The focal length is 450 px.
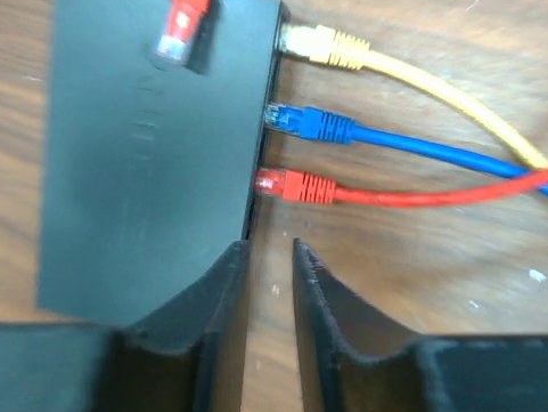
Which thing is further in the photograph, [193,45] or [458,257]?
[458,257]

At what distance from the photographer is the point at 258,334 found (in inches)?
8.96

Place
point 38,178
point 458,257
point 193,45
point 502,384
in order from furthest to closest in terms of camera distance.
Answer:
point 38,178
point 458,257
point 193,45
point 502,384

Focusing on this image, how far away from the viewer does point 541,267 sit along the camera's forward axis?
0.637 ft

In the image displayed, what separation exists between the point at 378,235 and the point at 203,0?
12.4cm

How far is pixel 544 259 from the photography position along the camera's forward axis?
0.634 ft

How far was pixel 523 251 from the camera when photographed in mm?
194

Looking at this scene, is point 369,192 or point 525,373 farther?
point 369,192

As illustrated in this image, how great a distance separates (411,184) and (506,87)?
0.055 meters

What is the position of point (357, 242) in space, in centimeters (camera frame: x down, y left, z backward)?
(1.7, -3.8, -20.8)

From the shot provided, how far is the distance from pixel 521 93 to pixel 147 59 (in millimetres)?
155

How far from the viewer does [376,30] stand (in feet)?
0.618

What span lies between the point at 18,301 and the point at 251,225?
0.148 m

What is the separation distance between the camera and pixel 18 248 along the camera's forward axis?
246mm

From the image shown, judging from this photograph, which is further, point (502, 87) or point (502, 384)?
point (502, 87)

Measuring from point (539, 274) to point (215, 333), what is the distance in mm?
175

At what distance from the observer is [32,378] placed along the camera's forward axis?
0.105ft

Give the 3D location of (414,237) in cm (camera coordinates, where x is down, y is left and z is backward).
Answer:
(1.4, -6.3, -20.2)

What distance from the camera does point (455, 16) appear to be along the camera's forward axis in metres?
0.181

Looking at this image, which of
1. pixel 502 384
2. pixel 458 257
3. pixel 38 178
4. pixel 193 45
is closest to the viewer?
pixel 502 384

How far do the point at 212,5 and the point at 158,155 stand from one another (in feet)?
0.214

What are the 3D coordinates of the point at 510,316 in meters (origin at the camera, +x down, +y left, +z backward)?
(0.050, -0.106, -0.201)

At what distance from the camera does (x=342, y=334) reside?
2.91 inches
